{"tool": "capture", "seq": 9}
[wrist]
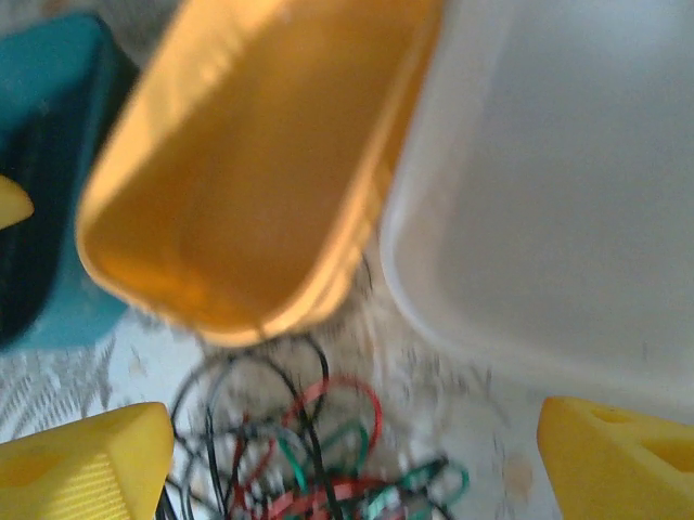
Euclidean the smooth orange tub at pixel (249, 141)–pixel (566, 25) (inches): 8.2
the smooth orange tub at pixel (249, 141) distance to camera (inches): 11.6
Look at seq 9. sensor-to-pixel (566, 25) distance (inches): 9.5
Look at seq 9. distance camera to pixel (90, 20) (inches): 11.7
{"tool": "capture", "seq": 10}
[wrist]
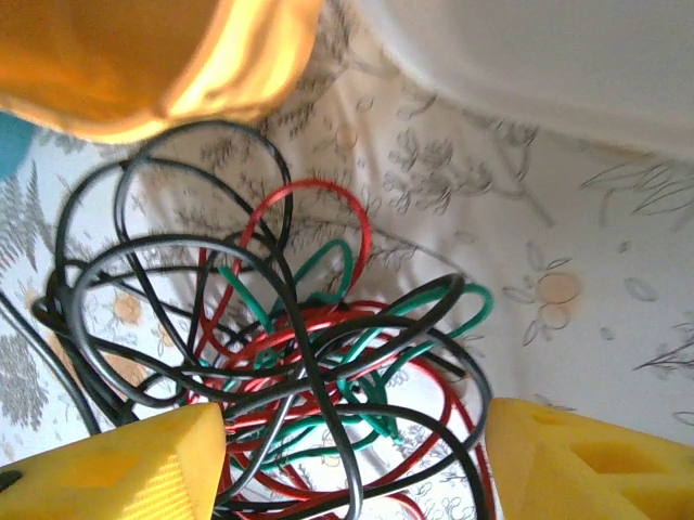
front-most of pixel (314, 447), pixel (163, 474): pixel (163, 474)
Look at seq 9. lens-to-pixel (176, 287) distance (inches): 10.5
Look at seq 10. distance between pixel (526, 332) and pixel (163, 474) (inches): 4.9
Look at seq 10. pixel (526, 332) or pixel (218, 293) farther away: pixel (218, 293)
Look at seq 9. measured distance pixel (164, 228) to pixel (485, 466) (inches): 9.5
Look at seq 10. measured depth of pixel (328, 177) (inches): 6.6
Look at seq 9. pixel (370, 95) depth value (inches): 10.7
